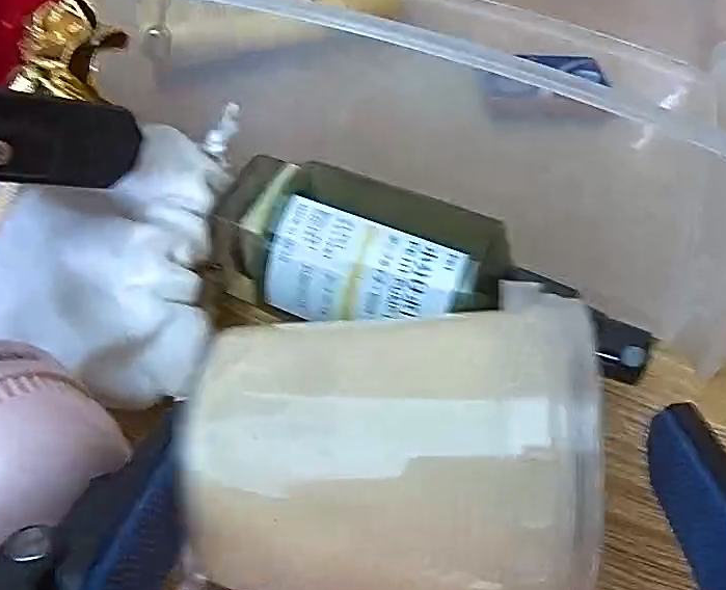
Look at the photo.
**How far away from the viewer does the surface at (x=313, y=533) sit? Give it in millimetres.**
93 mm

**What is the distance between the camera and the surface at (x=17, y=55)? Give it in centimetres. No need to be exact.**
13 cm

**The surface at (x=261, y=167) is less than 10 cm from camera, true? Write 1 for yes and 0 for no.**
0

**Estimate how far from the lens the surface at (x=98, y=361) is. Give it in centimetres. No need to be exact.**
14 cm

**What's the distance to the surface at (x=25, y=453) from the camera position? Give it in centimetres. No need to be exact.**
10 cm

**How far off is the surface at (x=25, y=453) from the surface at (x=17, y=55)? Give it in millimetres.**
96 mm

